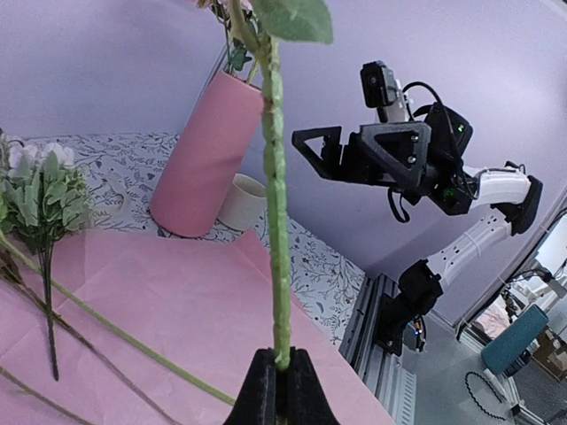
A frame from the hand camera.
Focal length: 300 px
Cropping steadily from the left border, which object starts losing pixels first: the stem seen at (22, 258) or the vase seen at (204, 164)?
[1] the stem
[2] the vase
[1] the stem
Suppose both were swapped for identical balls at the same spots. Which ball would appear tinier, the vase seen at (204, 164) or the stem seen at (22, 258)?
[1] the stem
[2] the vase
[2] the vase
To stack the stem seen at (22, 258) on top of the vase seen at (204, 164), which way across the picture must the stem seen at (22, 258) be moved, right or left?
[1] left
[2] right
[2] right
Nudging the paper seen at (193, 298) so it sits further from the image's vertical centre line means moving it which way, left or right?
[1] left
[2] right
[1] left
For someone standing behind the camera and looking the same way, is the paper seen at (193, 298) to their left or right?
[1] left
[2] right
[1] left
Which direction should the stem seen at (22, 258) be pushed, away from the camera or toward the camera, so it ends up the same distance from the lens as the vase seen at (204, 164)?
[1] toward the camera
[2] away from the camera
[2] away from the camera
